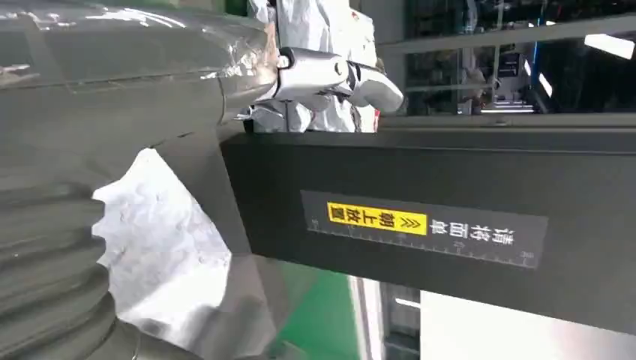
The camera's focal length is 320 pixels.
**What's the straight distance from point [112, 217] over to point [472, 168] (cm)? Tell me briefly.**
26.8 cm or so.

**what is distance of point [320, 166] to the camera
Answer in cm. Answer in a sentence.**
The depth is 28.7 cm.

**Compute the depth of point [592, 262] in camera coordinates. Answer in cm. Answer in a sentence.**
It's roughly 22.1 cm from the lens.

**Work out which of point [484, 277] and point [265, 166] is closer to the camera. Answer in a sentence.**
It looks like point [484, 277] is nearer.

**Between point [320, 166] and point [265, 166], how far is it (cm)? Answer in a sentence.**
My estimate is 6.2 cm.

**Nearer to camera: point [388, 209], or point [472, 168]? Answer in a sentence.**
Point [472, 168] is closer.

